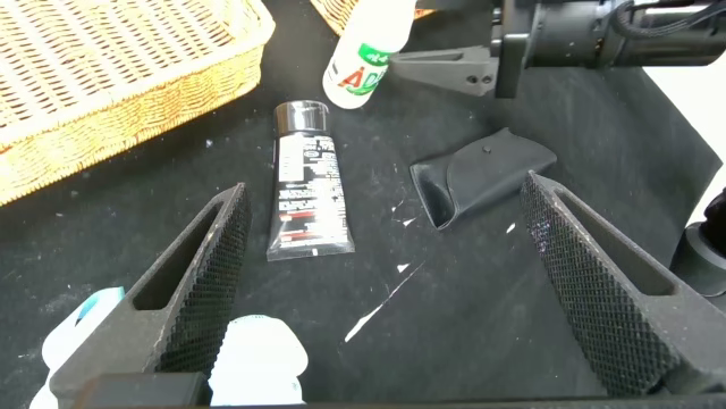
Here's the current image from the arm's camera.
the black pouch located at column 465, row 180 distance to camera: 37.1 cm
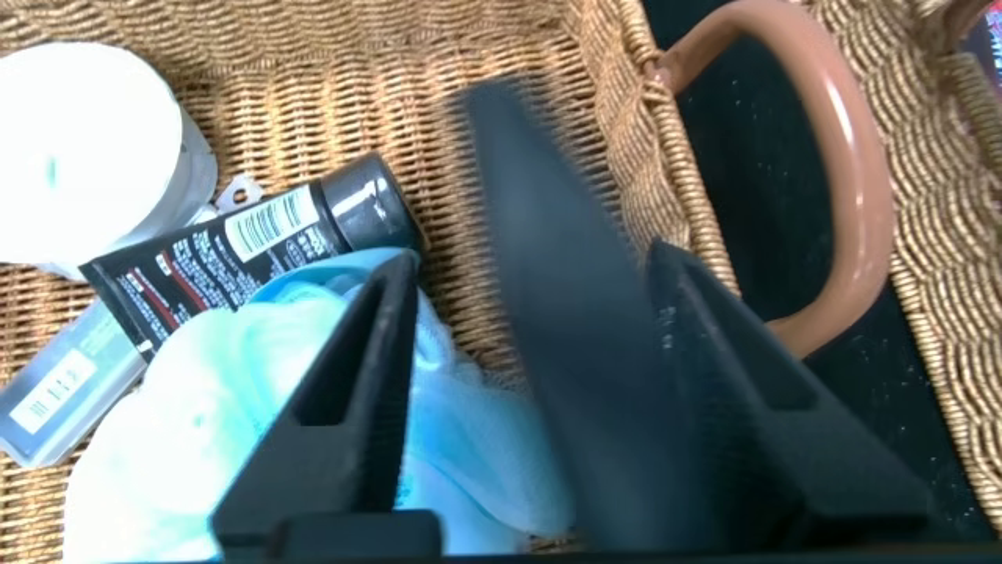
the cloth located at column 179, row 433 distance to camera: 11.8 cm
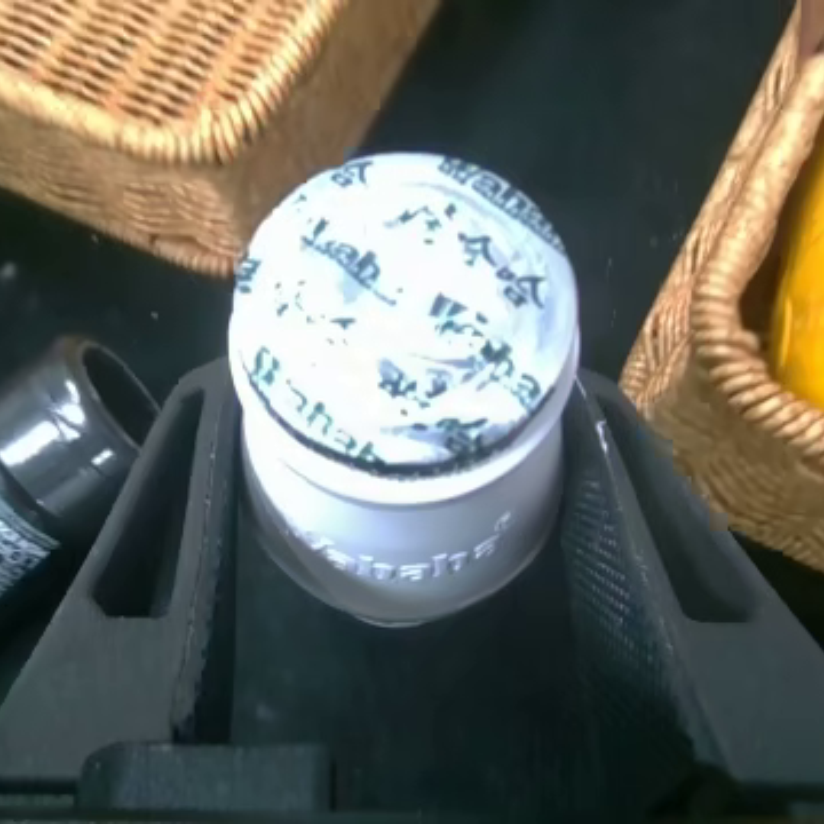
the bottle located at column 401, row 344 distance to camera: 8.3 cm
